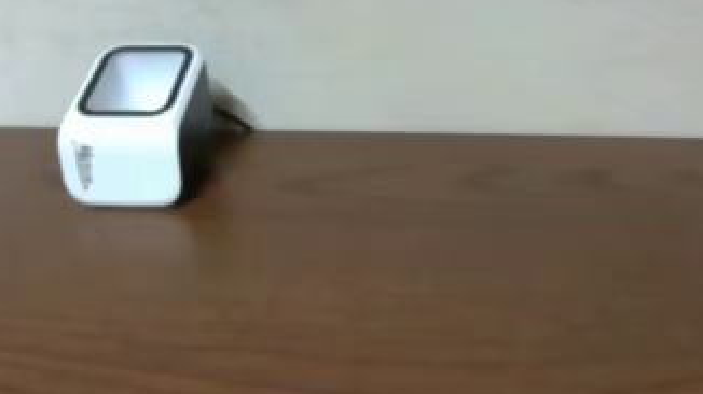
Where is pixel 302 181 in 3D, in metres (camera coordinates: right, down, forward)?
(-0.036, -0.011, 0.534)

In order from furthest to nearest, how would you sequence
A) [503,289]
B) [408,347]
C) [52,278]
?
1. [52,278]
2. [503,289]
3. [408,347]

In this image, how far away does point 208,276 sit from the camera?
1.412ft

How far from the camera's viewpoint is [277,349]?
366 millimetres

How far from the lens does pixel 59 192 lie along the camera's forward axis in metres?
0.542

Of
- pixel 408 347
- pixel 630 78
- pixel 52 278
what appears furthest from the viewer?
pixel 630 78

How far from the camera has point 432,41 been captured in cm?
56.4

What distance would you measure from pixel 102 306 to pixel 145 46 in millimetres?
231

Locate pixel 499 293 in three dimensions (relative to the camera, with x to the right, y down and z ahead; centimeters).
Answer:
(8.5, 5.6, 39.3)

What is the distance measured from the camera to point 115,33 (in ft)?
1.981

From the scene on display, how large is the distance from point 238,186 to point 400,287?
0.590 ft

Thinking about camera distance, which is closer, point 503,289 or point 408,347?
point 408,347

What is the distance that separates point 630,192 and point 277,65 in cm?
30.0

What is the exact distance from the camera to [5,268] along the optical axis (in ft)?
1.491

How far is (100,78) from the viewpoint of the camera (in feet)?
1.742

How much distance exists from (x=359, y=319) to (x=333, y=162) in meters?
0.203

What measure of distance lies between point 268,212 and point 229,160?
3.84 inches

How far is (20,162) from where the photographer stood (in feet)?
1.945

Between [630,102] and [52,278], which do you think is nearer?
[52,278]

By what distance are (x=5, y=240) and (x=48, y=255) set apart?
43mm

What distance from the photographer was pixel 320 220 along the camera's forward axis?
19.00 inches

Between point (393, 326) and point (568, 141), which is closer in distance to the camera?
point (393, 326)

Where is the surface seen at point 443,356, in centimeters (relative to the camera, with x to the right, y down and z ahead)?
(4.7, 8.2, 35.1)
